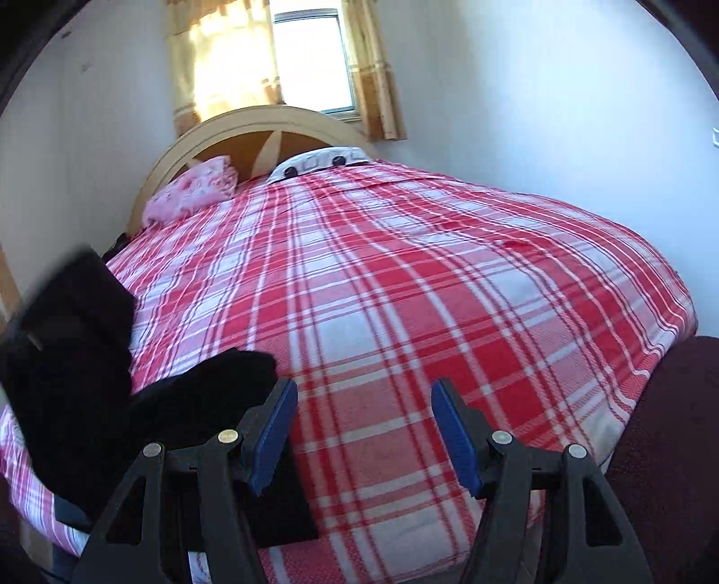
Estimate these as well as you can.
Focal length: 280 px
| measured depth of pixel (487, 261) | 28.0 cm |
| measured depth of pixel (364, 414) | 17.7 cm |
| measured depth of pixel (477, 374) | 18.7 cm |
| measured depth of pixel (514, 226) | 37.9 cm |
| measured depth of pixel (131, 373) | 26.3 cm |
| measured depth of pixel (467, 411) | 8.6 cm |
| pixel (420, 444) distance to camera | 15.9 cm |
